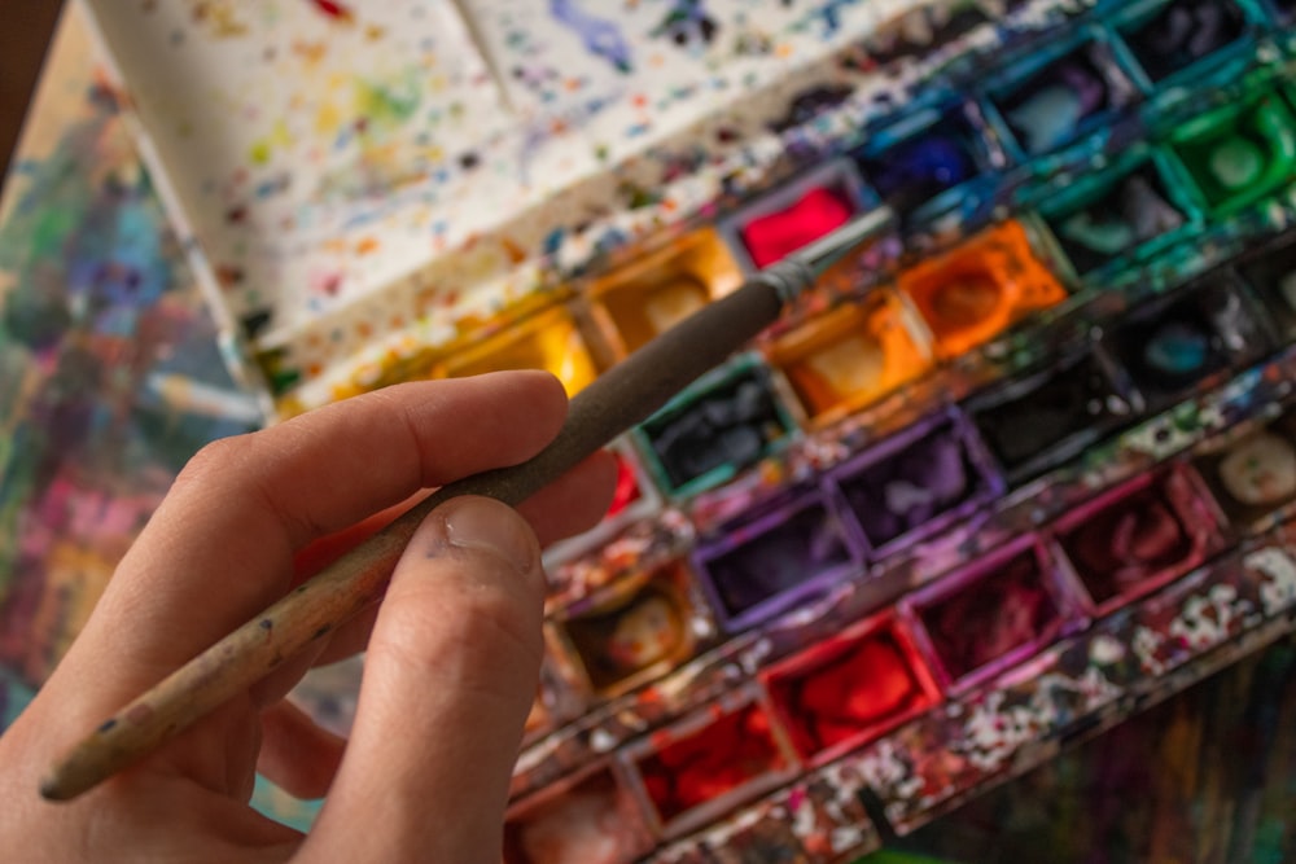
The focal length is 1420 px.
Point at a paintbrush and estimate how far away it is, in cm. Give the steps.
Location: (507, 486)
Edges: (40, 790), (889, 214)
Size in the image = √((889 - 40)² + (790 - 214)²) = 1026 px
Real size ≈ 12.3 cm
Depth = focal length × real size / size in the image = 1420 × 12.3 / 1026 = 17.0 cm
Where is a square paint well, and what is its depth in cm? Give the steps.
Location: (850, 356)
Edges: (788, 381), (913, 330)
Size in the image = √((913 - 788)² + (381 - 330)²) = 135 px
Real size ≈ 2.4 cm
Depth = focal length × real size / size in the image = 1420 × 2.4 / 135 = 25.2 cm
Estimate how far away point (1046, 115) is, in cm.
25.5
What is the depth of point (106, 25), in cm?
27.1
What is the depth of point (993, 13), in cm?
25.2
